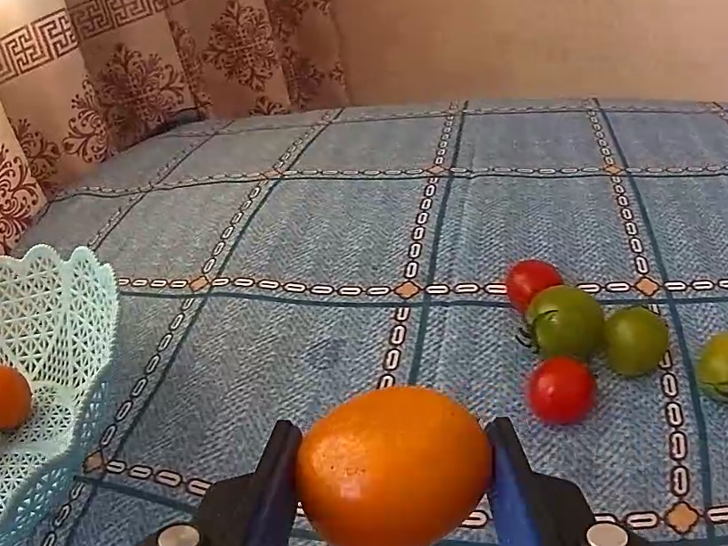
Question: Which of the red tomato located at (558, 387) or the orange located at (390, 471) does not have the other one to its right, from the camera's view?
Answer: the red tomato

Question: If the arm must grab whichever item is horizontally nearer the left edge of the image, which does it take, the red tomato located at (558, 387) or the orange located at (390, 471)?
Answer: the orange

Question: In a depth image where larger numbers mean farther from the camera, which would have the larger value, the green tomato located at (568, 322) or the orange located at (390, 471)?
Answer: the green tomato

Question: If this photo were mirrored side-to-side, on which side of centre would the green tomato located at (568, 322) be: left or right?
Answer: left

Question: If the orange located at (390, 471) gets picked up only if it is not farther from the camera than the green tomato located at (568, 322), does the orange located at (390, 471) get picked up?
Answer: yes

